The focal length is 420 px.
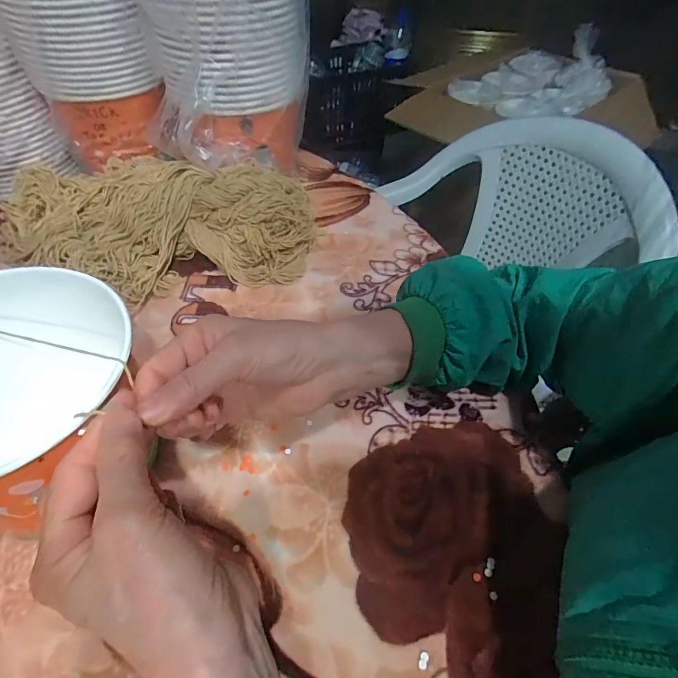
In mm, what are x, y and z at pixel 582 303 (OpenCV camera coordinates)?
(182, -27, 317)

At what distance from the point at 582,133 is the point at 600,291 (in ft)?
1.97

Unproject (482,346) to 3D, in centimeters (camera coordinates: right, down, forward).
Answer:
(11.1, 0.6, 32.9)

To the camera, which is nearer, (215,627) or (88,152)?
(215,627)

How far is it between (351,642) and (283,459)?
0.436 feet

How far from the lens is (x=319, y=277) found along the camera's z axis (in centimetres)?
49.3

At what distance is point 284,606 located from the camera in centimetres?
28.0

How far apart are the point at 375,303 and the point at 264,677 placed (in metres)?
0.35

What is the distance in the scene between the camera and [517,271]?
1.231ft

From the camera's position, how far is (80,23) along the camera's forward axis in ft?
1.47

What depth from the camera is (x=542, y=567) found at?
0.30 metres

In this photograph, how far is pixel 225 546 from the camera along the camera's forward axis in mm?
303

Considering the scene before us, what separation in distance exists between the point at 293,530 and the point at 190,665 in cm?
15.4

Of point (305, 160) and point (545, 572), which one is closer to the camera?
point (545, 572)

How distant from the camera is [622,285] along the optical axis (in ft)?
0.96

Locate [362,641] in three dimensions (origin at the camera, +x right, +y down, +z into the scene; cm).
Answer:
(1.5, 19.4, 27.1)

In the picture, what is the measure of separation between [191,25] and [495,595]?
1.814ft

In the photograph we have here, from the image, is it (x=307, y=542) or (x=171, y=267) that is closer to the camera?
(x=307, y=542)

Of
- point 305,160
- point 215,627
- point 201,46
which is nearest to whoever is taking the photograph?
point 215,627

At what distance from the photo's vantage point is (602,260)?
2.478ft

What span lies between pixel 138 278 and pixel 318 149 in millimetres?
1417

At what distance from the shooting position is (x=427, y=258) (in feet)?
1.70

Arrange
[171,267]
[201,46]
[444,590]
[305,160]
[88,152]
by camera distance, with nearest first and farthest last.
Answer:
[444,590] < [201,46] < [171,267] < [88,152] < [305,160]
